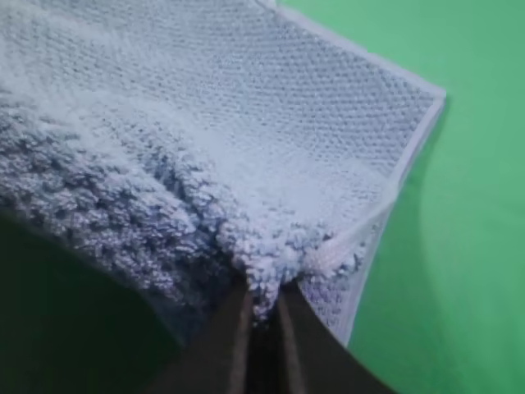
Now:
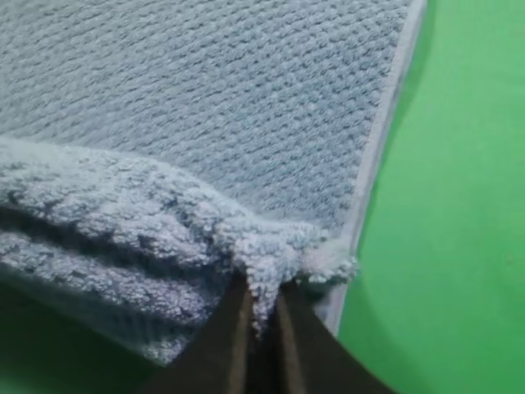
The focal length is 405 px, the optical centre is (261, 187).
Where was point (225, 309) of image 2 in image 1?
on the gripper
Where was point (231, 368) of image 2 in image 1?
on the gripper
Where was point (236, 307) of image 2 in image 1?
on the gripper
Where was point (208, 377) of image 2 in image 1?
on the gripper
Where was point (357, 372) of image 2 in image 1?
on the gripper
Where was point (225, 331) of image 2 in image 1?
on the gripper
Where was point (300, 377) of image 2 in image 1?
on the gripper
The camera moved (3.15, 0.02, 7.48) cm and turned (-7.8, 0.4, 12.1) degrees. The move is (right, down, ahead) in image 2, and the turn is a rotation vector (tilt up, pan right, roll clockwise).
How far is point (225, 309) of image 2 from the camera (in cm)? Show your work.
Same point in image 1: it moves with the camera, so can't triangulate
Estimated depth ≈ 9.5 cm
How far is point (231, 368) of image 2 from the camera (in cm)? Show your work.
Same point in image 1: it moves with the camera, so can't triangulate
Estimated depth ≈ 7.3 cm
